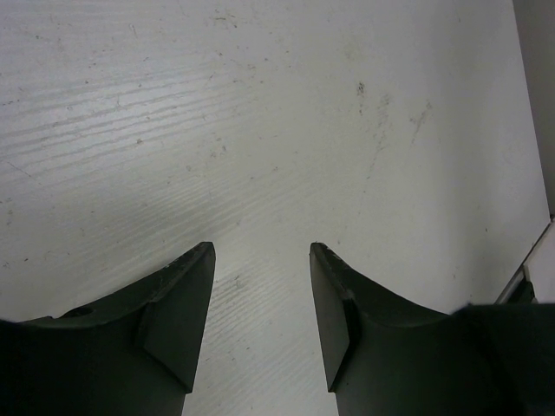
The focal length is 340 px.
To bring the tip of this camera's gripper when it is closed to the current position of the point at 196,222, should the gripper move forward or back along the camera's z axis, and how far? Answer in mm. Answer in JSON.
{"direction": "forward", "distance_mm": 20}

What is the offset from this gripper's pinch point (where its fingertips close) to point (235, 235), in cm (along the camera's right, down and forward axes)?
(-1.4, -0.4, 3.3)

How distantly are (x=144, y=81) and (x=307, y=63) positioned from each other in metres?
0.110

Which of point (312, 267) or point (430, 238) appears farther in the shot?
point (430, 238)

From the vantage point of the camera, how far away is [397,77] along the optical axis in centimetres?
28.1

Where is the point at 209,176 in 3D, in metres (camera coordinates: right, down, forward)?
(-0.032, -0.019, 0.174)

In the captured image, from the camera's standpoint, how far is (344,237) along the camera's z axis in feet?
0.770

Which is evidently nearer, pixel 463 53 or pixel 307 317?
pixel 307 317

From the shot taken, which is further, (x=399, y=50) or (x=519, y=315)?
(x=399, y=50)

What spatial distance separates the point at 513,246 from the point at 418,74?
27.1 cm

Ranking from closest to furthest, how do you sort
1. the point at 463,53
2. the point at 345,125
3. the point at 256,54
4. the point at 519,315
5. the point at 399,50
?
the point at 519,315, the point at 256,54, the point at 345,125, the point at 399,50, the point at 463,53

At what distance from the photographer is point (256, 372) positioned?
18.8 cm

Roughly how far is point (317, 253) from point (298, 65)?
0.453ft

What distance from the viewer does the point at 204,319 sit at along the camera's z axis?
135 mm

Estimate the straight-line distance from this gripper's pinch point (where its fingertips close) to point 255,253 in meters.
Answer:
0.041

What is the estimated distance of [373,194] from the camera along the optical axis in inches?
10.05

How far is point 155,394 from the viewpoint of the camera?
8.1 centimetres

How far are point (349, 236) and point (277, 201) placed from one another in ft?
0.222

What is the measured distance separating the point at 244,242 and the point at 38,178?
98mm

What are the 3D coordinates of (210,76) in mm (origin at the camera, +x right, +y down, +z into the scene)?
(-32, -71, 177)

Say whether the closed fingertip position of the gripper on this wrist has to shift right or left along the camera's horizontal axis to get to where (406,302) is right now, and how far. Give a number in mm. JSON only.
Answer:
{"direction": "right", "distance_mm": 38}

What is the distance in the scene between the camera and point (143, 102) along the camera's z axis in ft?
0.510

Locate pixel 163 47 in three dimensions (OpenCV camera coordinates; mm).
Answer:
(-52, -80, 162)

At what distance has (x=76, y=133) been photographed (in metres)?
0.139

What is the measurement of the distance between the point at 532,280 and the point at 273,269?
0.430 m

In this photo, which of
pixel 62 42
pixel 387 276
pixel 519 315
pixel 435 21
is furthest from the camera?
pixel 435 21

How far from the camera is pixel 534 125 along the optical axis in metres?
0.511
